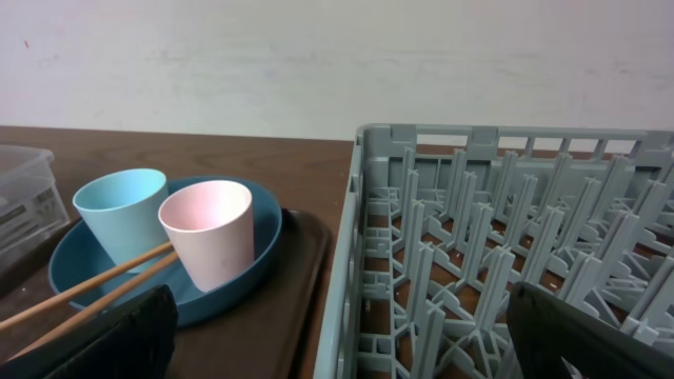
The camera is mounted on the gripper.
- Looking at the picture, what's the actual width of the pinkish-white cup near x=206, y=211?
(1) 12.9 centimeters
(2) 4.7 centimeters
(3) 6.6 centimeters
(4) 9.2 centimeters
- 3
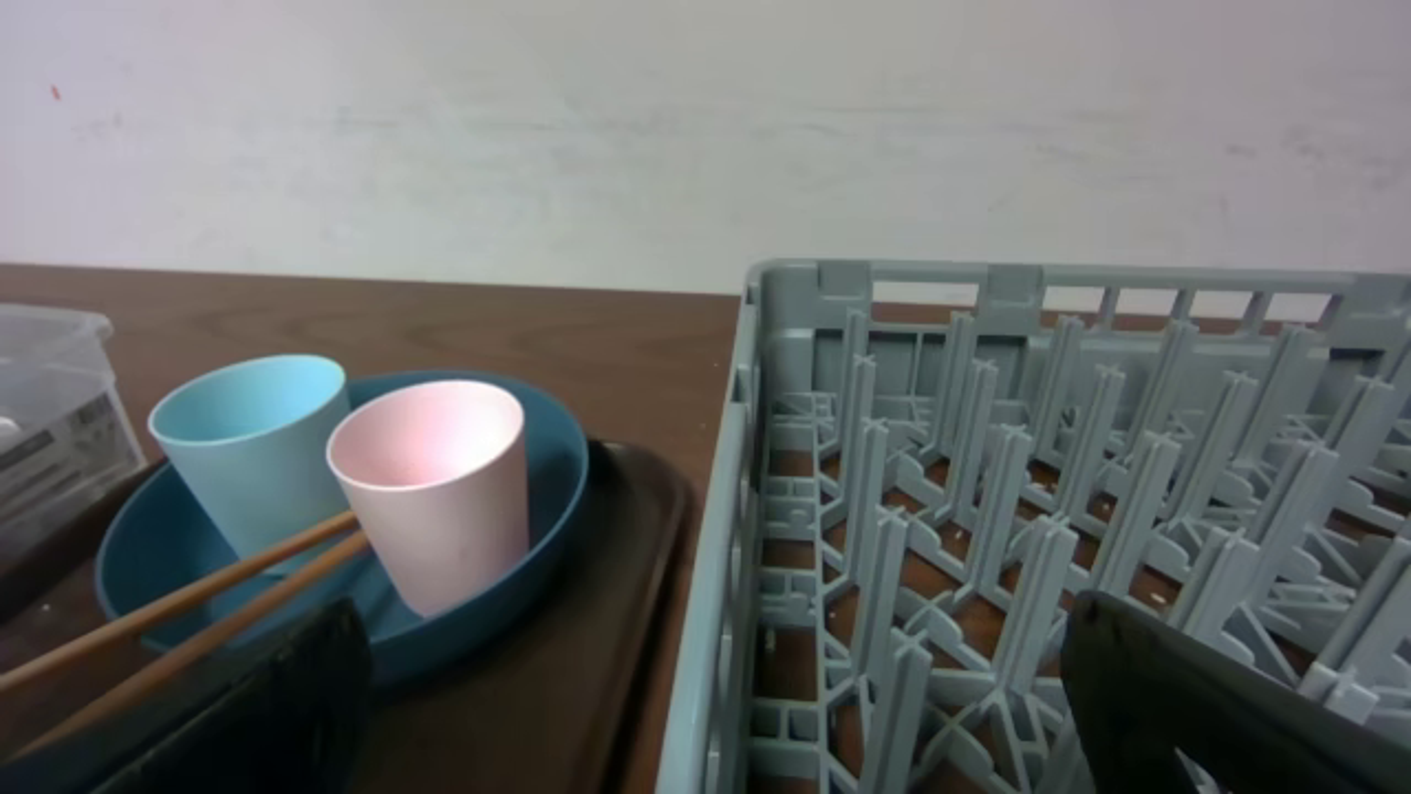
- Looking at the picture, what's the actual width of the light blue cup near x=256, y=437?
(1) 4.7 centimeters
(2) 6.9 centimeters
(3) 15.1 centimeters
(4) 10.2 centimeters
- 2
